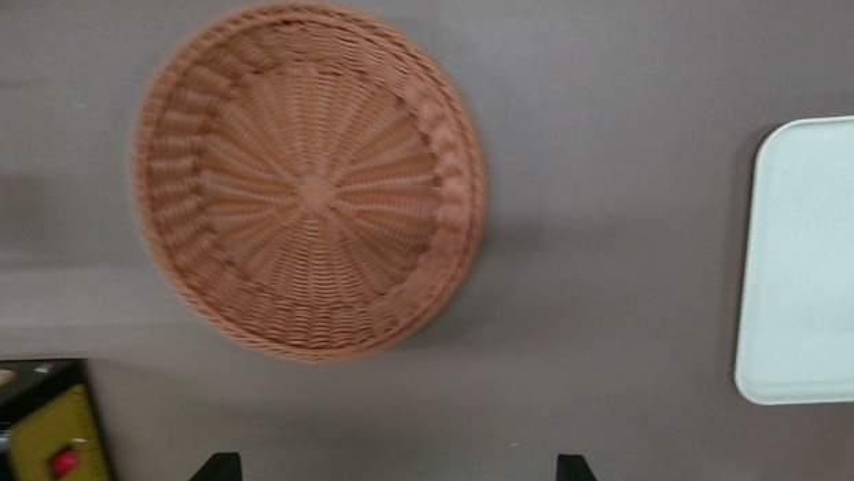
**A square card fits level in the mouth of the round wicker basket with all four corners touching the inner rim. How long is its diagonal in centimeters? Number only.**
27.6

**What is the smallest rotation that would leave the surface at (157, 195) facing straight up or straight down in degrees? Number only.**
59

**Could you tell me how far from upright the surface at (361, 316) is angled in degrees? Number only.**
41

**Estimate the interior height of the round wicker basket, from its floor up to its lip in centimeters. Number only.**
4.5

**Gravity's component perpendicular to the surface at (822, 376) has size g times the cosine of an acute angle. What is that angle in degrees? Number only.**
1

